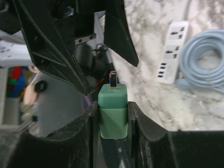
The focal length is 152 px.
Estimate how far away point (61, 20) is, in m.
0.18
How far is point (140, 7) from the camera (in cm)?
50.7
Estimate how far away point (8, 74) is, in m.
2.08
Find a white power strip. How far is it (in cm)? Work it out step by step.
Location: (172, 52)
Edges: (164, 83), (180, 21)
Size in pixels = √((180 - 164)² + (83 - 21)²) = 64 px
True size ≈ 15.7 cm
Distance = focal length × true size / size in pixels = 152 × 15.7 / 64 = 37.3 cm
